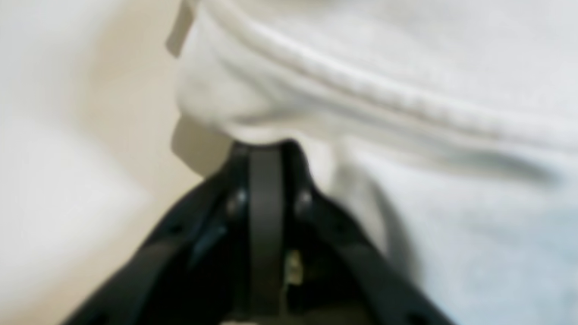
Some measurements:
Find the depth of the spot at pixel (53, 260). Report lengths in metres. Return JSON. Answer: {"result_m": 0.101}
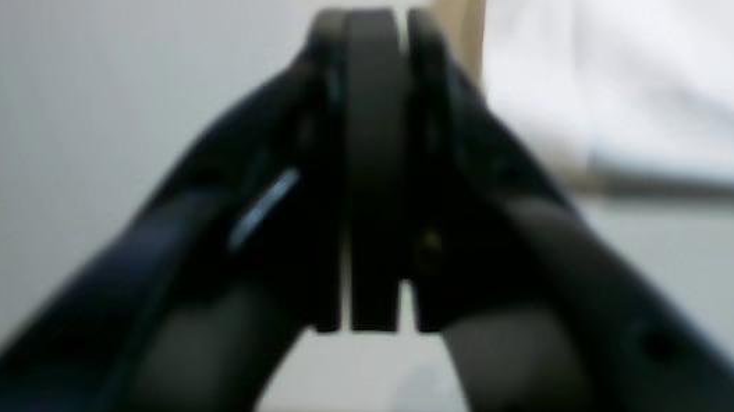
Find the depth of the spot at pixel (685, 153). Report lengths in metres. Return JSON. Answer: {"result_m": 0.217}
